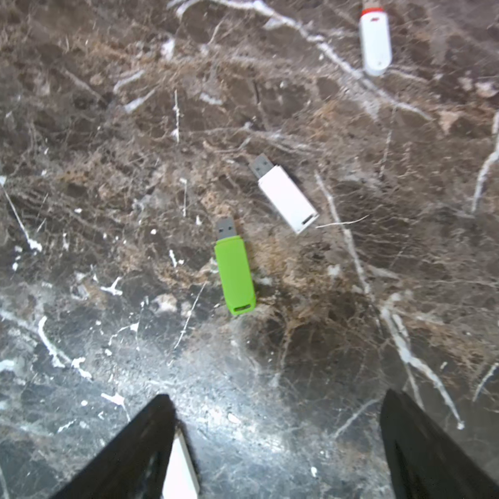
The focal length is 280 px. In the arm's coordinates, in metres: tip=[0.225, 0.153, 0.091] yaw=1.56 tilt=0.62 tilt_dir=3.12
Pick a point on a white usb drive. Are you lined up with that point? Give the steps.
White usb drive: at (276, 184)
Where the gripper would land if it went straight down: (279, 356)
Error right in the picture ≈ -0.002 m
Error up in the picture ≈ 0.100 m
Picture right, in the arm's axes = (cos(yaw), sin(yaw)) = (cos(1.56), sin(1.56)) = (0.011, 1.000)
Picture up, in the arm's axes = (-sin(yaw), cos(yaw)) = (-1.000, 0.011)
Move = error right · picture right + error up · picture up = -0.002 · (0.011, 1.000) + 0.100 · (-1.000, 0.011) = (-0.100, -0.001) m
Target = tip + move = (0.225, 0.153) + (-0.100, -0.001) = (0.125, 0.152) m
Distance to move = √((-0.100)² + (-0.001)²) = 0.100 m
Lined up (within 0.02 m)? 0.100 ≥ 0.02, so no
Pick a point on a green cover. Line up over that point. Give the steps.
Green cover: at (229, 248)
Where the gripper would land if it went straight down: (279, 356)
Error right in the picture ≈ -0.032 m
Error up in the picture ≈ 0.062 m
Picture right, in the arm's axes = (cos(yaw), sin(yaw)) = (cos(1.56), sin(1.56)) = (0.011, 1.000)
Picture up, in the arm's axes = (-sin(yaw), cos(yaw)) = (-1.000, 0.011)
Move = error right · picture right + error up · picture up = -0.032 · (0.011, 1.000) + 0.062 · (-1.000, 0.011) = (-0.062, -0.031) m
Target = tip + move = (0.225, 0.153) + (-0.062, -0.031) = (0.163, 0.122) m
Distance to move = √((-0.062)² + (-0.031)²) = 0.069 m
Lined up to begin with (within 0.02 m)? 0.069 ≥ 0.02, so no
